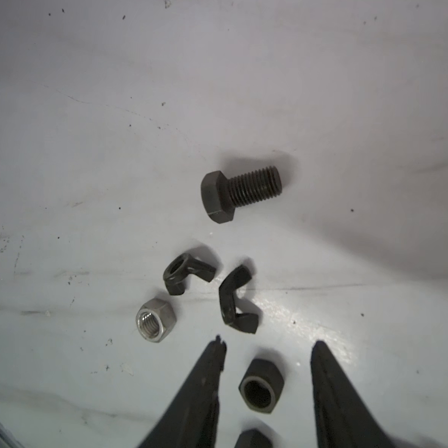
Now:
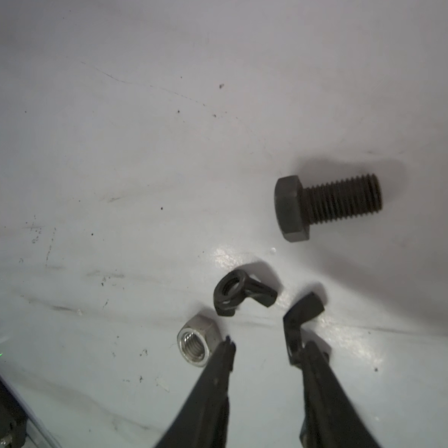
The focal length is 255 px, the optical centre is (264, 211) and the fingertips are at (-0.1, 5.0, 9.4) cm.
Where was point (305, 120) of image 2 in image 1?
[226, 128]
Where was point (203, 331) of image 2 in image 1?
[158, 309]
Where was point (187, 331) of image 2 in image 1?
[144, 311]
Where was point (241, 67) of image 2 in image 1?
[177, 89]
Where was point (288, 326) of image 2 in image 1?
[222, 293]
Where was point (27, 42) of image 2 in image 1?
out of view
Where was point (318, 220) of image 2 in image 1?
[237, 205]
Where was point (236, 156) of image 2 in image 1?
[177, 160]
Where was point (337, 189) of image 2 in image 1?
[246, 179]
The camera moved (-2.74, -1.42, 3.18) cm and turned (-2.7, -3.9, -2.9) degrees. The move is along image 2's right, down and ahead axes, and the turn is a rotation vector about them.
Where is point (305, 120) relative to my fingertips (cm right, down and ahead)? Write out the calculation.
Same point in image 1: (226, 128)
Lens distortion: small
With the camera's turn undone = (226, 128) rotated by (2.7, 3.9, 2.9) degrees = (248, 114)
Parallax in x = 248 - 305 = -57 px
Pixels from centre = 248 - 264 = -16 px
Depth = (focal length * move right - pixels from centre * move ahead) / parallax = (255 * (-2.74) - (-16) * 3.18) / (-57) = (-698.7 - (-50.88)) / (-57) = -647.82 / (-57) = 11.4 cm
Right of the camera ~ 1.8 cm
Down from the camera ~ -3.8 cm
Offset = (right, down, depth) - fingertips = (1.8, -3.8, 11.4) - (-0.1, 5.0, 9.4) = (1.9, -8.8, 2.0) cm
Between the fingers? no
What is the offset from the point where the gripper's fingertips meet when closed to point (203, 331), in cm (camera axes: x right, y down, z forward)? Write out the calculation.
Same point in image 1: (158, 309)
Lens distortion: small
With the camera's turn undone = (158, 309) rotated by (2.7, 3.9, 2.9) degrees = (175, 288)
Parallax in y = 288 - 331 = -43 px
Pixels from centre = 288 - 211 = 77 px
Depth = (focal length * move down - pixels from centre * move ahead) / parallax = (255 * (-1.42) - 77 * 3.18) / (-43) = (-362.1 - 244.86) / (-43) = -606.96 / (-43) = 14.1 cm
Right of the camera ~ -3.4 cm
Down from the camera ~ 6.2 cm
Offset = (right, down, depth) - fingertips = (-3.4, 6.2, 14.1) - (-0.1, 5.0, 9.4) = (-3.3, 1.2, 4.7) cm
Between the fingers? no
